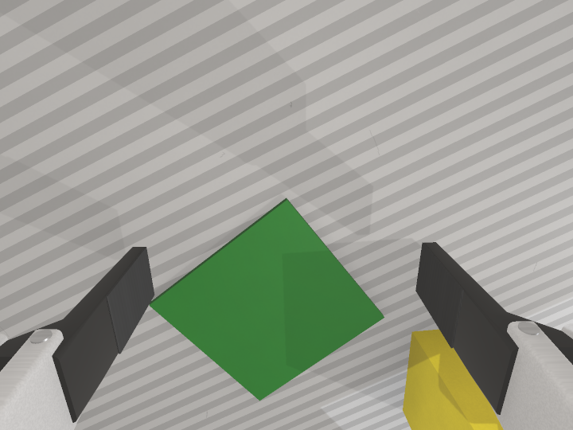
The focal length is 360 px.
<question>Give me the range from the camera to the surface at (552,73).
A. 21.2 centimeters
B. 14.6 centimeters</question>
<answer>B</answer>
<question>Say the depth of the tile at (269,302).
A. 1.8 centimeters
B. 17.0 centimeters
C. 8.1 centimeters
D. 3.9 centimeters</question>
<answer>B</answer>
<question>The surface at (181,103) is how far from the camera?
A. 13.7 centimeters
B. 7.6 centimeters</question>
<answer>A</answer>
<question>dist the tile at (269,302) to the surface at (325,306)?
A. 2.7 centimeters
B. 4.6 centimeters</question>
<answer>A</answer>
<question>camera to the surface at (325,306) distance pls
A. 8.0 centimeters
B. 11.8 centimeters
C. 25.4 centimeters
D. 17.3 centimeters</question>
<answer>D</answer>
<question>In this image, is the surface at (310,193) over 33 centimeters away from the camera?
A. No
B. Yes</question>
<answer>A</answer>
